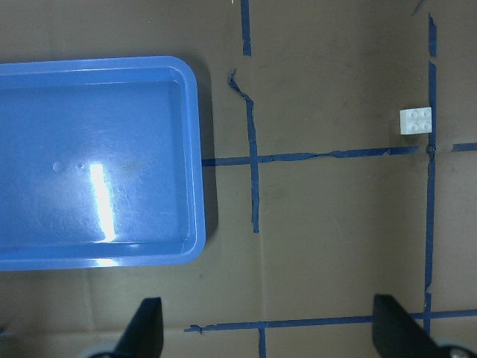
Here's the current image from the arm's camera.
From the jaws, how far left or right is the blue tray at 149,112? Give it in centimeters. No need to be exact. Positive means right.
-13
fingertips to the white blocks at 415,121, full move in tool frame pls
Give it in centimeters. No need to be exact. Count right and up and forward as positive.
21, 11, 28
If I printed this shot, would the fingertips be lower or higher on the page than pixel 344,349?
Higher.
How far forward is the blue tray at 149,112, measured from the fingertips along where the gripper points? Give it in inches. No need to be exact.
12
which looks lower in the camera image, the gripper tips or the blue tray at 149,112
The gripper tips.
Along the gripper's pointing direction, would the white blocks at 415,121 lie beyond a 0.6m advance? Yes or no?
No.
